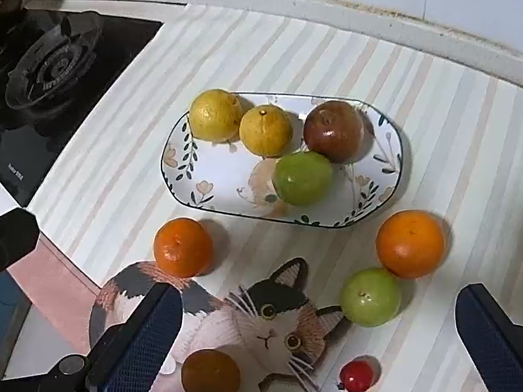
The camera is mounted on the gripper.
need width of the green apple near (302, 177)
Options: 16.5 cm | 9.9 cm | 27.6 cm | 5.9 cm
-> 5.9 cm
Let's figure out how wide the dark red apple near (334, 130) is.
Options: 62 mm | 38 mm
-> 62 mm
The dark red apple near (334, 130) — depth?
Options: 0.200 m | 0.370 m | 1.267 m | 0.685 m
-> 0.370 m
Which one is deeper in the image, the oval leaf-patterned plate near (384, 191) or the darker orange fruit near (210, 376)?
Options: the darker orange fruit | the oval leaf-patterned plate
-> the oval leaf-patterned plate
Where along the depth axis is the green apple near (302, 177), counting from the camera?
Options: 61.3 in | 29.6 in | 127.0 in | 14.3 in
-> 14.3 in
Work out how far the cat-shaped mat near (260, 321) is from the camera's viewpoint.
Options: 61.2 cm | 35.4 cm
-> 35.4 cm
